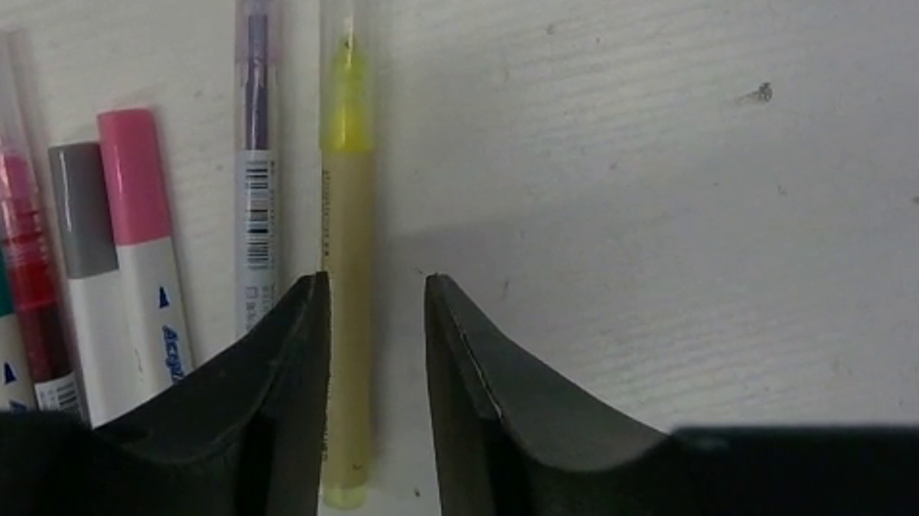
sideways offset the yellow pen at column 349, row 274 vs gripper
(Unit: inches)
Left: 0.2 inches
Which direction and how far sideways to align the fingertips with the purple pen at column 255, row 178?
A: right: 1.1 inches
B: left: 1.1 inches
B
